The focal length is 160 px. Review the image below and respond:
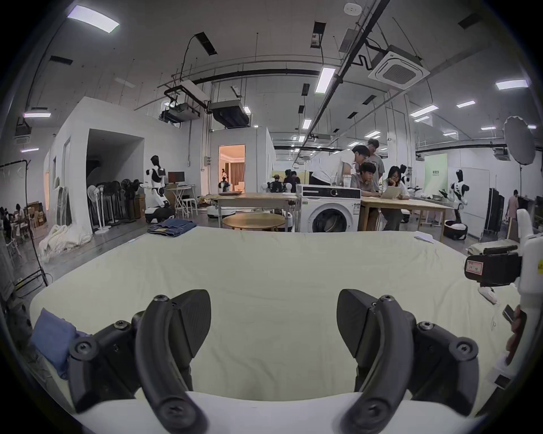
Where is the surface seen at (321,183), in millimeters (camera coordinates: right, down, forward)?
(637, -436, 1990)

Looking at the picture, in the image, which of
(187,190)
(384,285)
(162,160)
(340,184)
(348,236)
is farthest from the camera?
(187,190)

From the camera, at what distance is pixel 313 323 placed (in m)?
0.303

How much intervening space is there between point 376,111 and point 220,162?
7303mm

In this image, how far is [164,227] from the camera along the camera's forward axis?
84.2cm

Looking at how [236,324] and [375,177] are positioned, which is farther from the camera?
[375,177]

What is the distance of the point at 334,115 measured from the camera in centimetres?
760.4

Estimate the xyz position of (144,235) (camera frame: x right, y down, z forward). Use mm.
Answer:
(-774, 108, 776)

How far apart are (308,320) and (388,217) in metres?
2.471

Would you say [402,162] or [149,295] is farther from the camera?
[402,162]

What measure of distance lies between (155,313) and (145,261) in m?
0.635

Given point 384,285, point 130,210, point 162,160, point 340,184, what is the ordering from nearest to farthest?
point 384,285
point 340,184
point 130,210
point 162,160

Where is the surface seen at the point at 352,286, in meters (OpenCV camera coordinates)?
(0.247, 0.211, 0.427)

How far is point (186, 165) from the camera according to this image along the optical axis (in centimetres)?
539.2

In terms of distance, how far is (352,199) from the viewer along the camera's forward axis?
1.371 m

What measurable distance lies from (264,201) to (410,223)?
13.987 ft

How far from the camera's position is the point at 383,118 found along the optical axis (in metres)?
5.070

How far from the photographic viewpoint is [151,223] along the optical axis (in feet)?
9.755

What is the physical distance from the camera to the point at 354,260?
0.596m

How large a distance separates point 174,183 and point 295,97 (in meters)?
6.541

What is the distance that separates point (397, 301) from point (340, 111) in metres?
9.828

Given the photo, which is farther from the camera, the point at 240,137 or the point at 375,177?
the point at 240,137

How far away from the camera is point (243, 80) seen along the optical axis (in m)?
4.804
